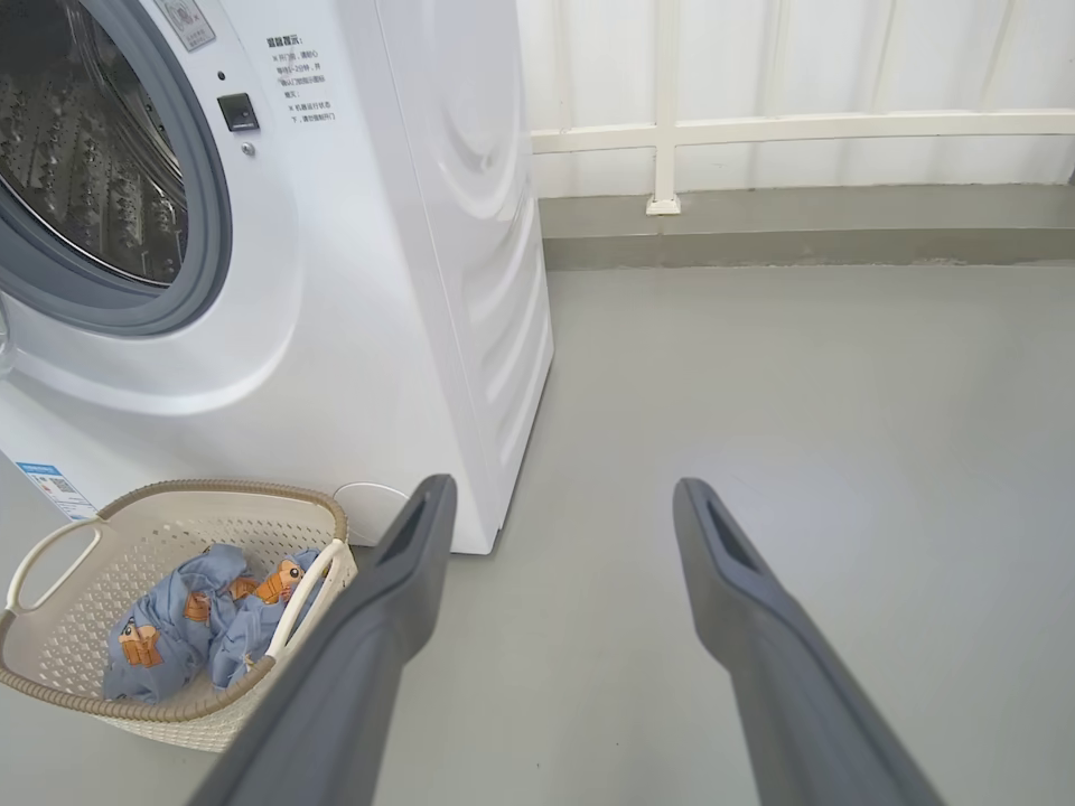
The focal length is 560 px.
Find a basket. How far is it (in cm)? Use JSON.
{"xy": [176, 516], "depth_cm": 58.5}
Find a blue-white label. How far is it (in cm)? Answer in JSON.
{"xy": [41, 474], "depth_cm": 64.2}
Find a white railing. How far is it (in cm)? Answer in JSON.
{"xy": [674, 132], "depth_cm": 104.6}
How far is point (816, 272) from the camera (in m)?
1.050
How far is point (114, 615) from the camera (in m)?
0.546
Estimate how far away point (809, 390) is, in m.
0.784
